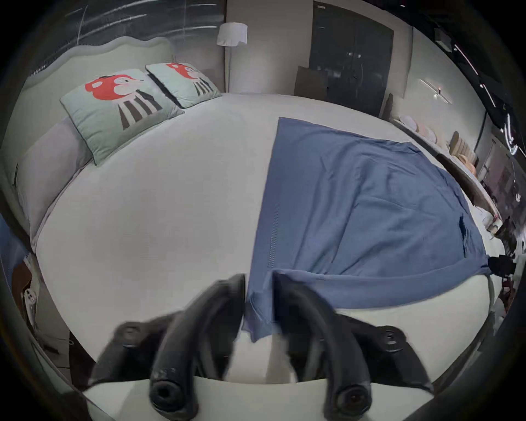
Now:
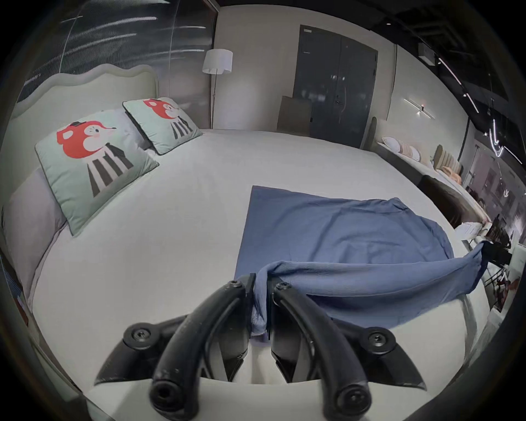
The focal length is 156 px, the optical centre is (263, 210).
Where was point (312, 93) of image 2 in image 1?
[328, 69]
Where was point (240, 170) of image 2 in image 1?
[265, 112]
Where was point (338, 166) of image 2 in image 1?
[355, 121]
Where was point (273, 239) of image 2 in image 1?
[303, 145]
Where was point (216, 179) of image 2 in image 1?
[244, 116]
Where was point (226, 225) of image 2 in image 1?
[258, 136]
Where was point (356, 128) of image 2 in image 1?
[372, 103]
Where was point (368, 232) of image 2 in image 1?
[386, 158]
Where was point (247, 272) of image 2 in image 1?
[282, 160]
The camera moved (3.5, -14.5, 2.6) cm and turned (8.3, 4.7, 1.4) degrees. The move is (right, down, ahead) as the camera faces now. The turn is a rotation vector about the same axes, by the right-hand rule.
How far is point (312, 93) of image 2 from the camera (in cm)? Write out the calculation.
In image 1: (328, 69)
Lens distortion: too large to triangulate
Estimated depth ≈ 201.5 cm
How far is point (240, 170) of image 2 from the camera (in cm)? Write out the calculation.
In image 1: (265, 112)
Lens distortion: too large to triangulate
Estimated depth ≈ 51.0 cm
